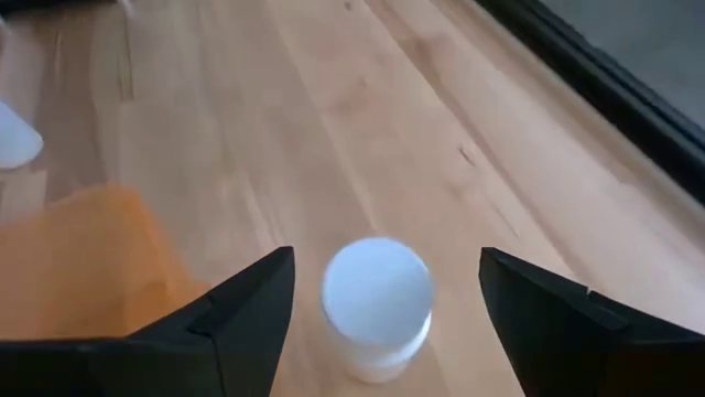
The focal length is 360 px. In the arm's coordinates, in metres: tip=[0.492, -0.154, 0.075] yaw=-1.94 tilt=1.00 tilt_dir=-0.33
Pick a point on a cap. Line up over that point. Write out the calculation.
Cap: at (375, 289)
Where the gripper would land: (393, 268)
Error right in the image ≈ -0.006 m
Error up in the image ≈ -0.007 m
Image right, in the arm's axes = (cos(yaw), sin(yaw)) = (cos(-1.94), sin(-1.94)) = (-0.361, -0.933)
Image up, in the arm's axes = (-sin(yaw), cos(yaw)) = (0.933, -0.361)
Move = error right × image right + error up × image up = -0.006 × (-0.361, -0.933) + (-0.007) × (0.933, -0.361) = (-0.004, 0.008) m
Goal = tip + move = (0.492, -0.154) + (-0.004, 0.008) = (0.488, -0.146) m
Length of the move = √((-0.004)² + 0.008²) = 0.009 m
Lined up to begin with (within 0.02 m)? 0.009 < 0.02, so yes
